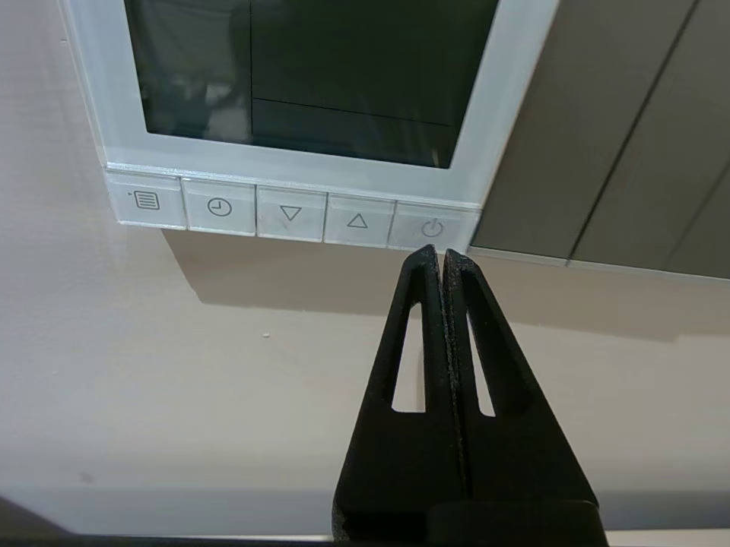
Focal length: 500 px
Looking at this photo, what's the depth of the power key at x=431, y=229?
The depth is 12.1 cm.
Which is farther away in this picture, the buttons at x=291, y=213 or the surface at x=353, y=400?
I think the surface at x=353, y=400.
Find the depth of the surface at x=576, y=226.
Somewhere near 12.4 cm.
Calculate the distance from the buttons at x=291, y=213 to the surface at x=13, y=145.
6.9 cm
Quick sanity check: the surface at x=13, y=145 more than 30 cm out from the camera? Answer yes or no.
No.
